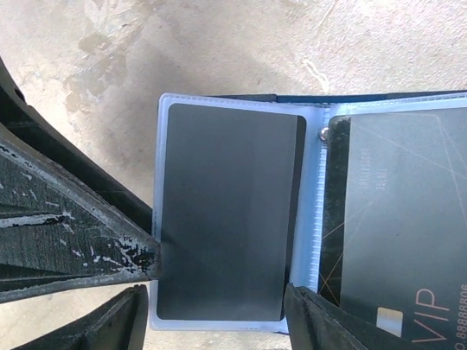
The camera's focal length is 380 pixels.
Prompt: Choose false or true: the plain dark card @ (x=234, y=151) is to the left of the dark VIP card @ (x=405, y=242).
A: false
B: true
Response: B: true

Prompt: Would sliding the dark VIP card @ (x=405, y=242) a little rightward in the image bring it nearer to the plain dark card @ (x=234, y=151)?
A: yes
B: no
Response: B: no

